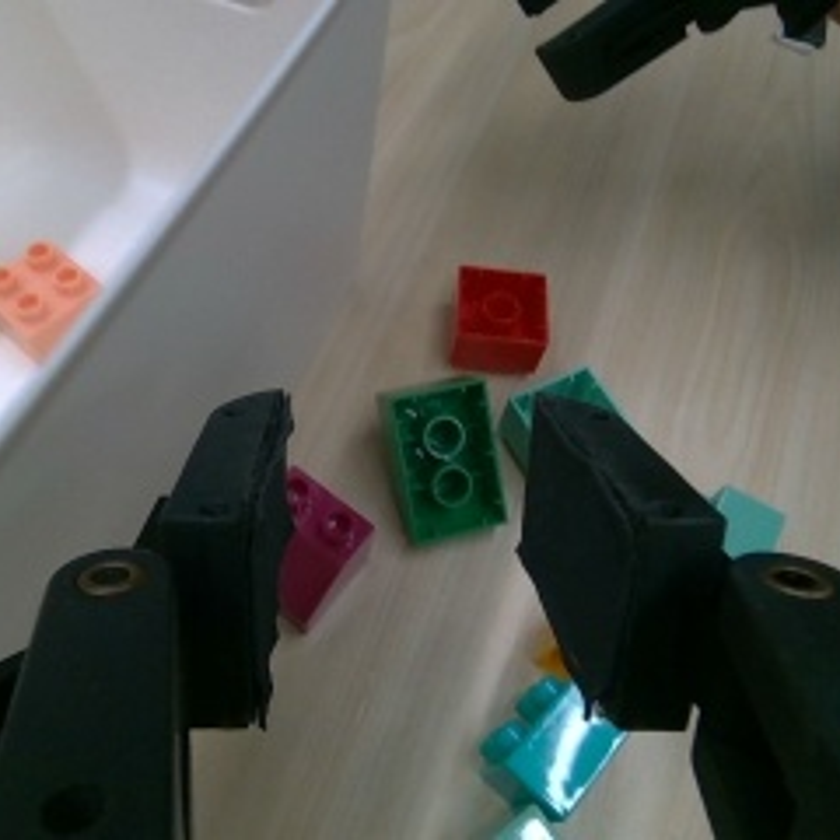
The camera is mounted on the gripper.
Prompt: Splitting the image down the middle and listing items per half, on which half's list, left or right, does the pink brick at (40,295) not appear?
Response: Right

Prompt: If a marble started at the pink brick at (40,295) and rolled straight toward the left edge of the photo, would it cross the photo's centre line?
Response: No

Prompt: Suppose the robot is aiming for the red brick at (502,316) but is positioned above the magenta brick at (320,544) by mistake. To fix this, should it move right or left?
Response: Right

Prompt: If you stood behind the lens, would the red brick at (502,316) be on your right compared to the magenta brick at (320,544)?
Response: Yes

